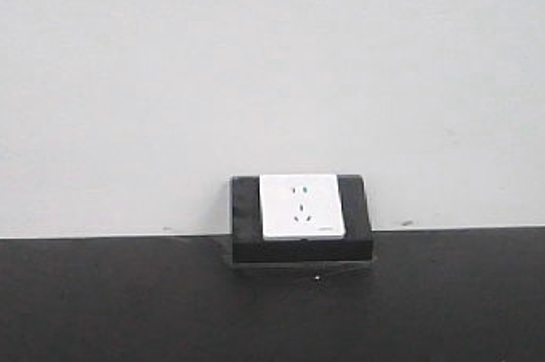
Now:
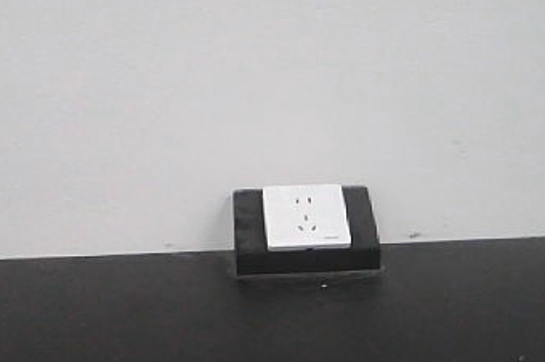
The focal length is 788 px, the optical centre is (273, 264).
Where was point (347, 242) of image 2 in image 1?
[340, 234]
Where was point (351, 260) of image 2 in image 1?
[344, 251]
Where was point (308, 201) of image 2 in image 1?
[304, 190]
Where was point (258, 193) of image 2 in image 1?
[255, 180]
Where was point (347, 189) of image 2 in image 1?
[342, 179]
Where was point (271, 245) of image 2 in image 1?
[267, 235]
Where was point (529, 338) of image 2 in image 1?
[513, 339]
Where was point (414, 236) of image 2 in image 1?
[406, 224]
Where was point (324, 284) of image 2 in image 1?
[317, 275]
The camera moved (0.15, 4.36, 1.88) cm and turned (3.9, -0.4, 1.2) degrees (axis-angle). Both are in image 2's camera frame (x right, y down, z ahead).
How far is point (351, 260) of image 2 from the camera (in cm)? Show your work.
In image 1: (344, 251)
Lens distortion: small
Corrected for the turn = (344, 251) rotated by (-3.9, 0.4, -1.2) degrees = (350, 303)
Parallax in y = 303 - 260 = 43 px
Pixels from centre = 303 - 264 = 39 px
Depth = (focal length · move down - pixels from centre · move ahead) / parallax = (788 · 4.36 - 39 · 1.88) / 43 = (3435.68 - 73.32) / 43 = 3362.36 / 43 = 78.2 cm
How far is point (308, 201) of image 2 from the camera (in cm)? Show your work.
In image 1: (304, 190)
Lens distortion: small
Corrected for the turn = (304, 190) rotated by (-3.9, 0.4, -1.2) degrees = (308, 243)
Parallax in y = 243 - 201 = 42 px
Pixels from centre = 243 - 264 = -21 px
Depth = (focal length · move down - pixels from centre · move ahead) / parallax = (788 · 4.36 - (-21) · 1.88) / 42 = (3435.68 - (-39.48)) / 42 = 3475.16 / 42 = 82.7 cm
